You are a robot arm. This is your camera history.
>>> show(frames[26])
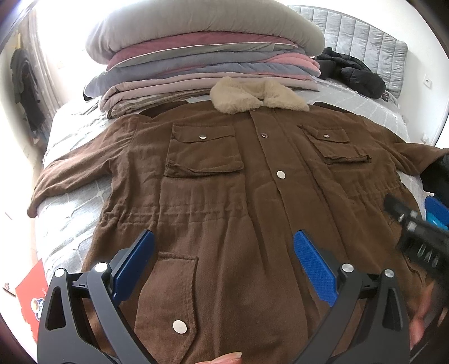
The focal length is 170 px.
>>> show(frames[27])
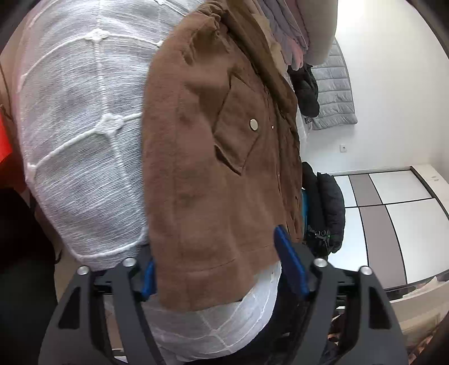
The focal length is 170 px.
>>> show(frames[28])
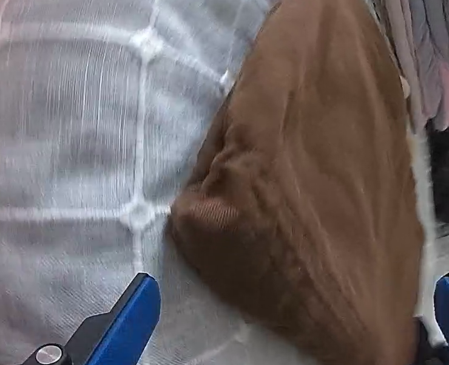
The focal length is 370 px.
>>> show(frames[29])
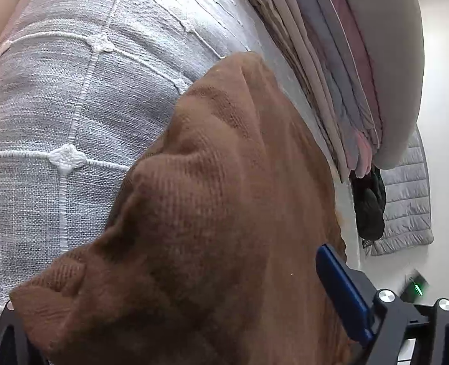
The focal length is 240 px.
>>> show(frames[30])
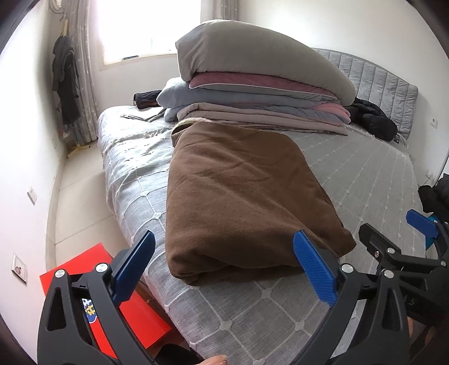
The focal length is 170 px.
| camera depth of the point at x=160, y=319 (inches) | 10.1 |
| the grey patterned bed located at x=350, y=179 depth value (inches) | 16.9 |
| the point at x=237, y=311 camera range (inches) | 7.0 |
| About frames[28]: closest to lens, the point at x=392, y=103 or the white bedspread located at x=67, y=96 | white bedspread located at x=67, y=96 |
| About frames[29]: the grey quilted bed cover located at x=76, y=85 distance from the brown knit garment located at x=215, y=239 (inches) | 4.0 |
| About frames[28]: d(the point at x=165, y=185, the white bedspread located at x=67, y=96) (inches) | 2.3 |
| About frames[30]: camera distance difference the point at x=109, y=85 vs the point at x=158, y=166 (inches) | 39.4 |
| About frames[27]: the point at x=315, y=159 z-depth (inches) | 78.6 |
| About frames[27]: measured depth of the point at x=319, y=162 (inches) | 78.7 |
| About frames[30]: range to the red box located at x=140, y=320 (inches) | 9.5 |
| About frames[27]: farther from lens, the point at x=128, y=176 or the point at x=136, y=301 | point at x=128, y=176 |
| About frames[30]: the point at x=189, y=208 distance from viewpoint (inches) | 8.2 |
